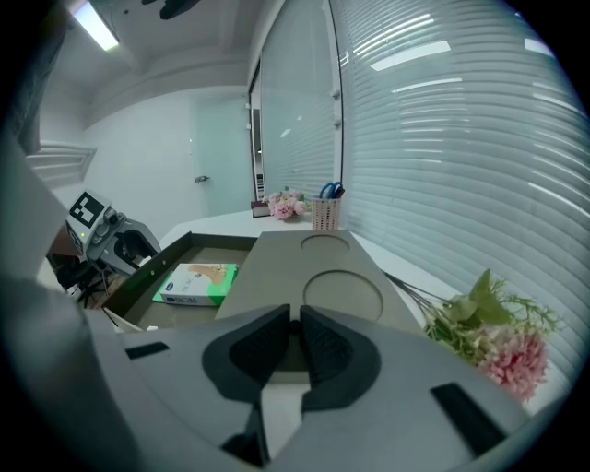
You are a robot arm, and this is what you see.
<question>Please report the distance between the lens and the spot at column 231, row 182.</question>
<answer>203.3 centimetres</answer>
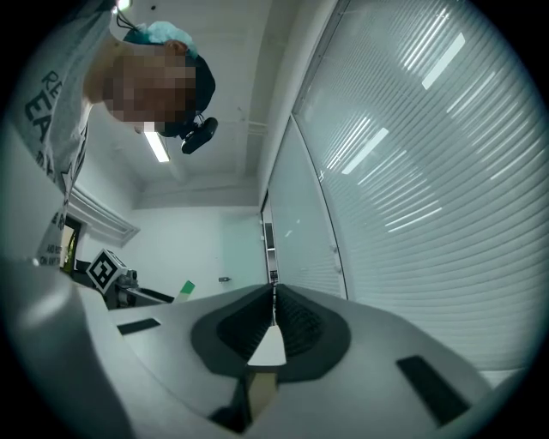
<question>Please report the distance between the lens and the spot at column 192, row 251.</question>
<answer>221.7 centimetres</answer>
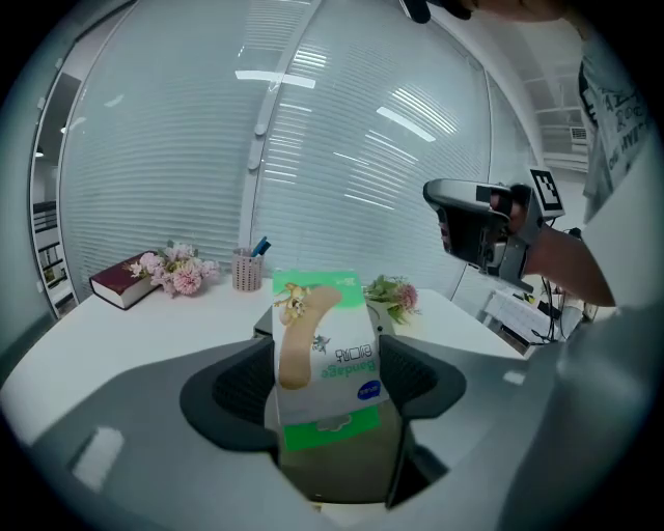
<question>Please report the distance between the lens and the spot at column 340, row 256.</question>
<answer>55.1 centimetres</answer>
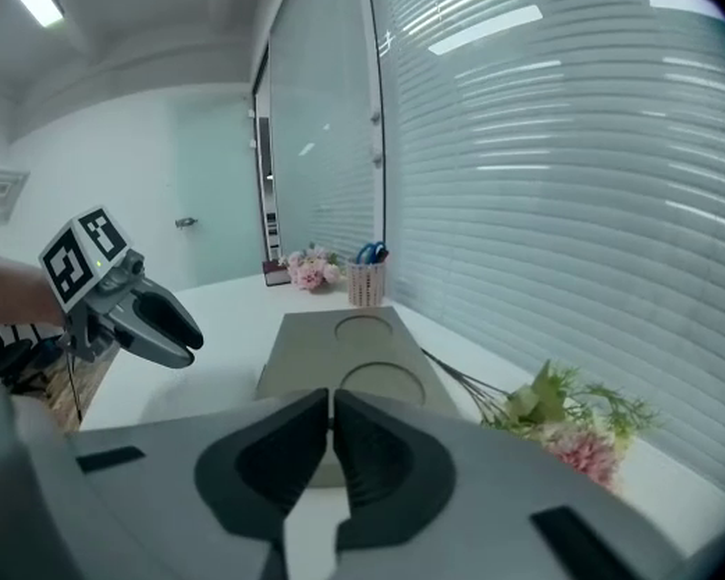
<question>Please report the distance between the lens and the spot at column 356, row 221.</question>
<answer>59.1 centimetres</answer>
